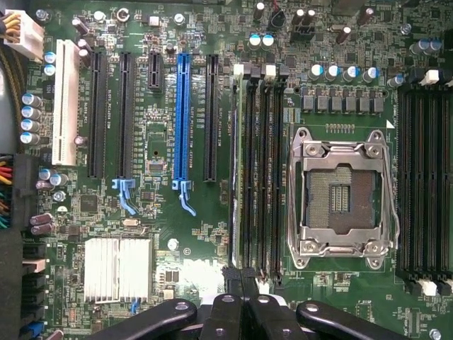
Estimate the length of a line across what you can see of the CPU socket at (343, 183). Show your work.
Actual span: about 8.4 cm
Opposite edges: (342, 256), (345, 141)
Span in the image = sqrt((345 - 342)^2 + (256 - 141)^2) = 115 px
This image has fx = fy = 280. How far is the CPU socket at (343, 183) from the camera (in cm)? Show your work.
Depth = focal length * actual span / span in the image = 280 * 8.4 / 115 = 20.5 cm
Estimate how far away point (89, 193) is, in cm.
20.3
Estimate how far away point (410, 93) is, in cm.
20.6
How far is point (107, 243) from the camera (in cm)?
19.4
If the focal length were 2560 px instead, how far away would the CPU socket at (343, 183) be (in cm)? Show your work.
Depth = focal length * actual span / span in the image = 2560 * 8.4 / 115 = 187.0 cm
